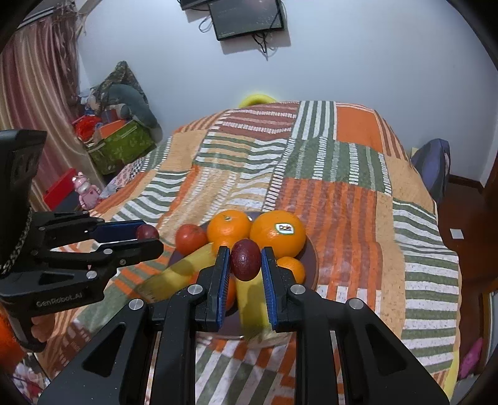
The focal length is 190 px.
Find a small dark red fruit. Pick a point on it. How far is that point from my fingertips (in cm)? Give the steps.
Where the fingertips would meet: at (244, 259), depth ≈ 12.9 cm
Small dark red fruit: at (244, 255), depth ≈ 11.6 cm
Ahead = object depth − fingertip depth = 11.6 − 12.9 = -1.3 cm
Right of the fingertips ≈ 0.0 cm
Down from the fingertips ≈ -0.7 cm
Straight-line distance = √(ahead² + right² + down²) = √((-1.3)² + 0.0² + (-0.7)²) = 1.5 cm
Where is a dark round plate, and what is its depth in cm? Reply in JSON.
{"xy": [230, 329], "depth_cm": 16.3}
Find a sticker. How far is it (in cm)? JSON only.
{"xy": [282, 228], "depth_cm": 20.6}
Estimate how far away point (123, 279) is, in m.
0.26
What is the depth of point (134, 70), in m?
1.08
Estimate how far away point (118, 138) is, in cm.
117.4
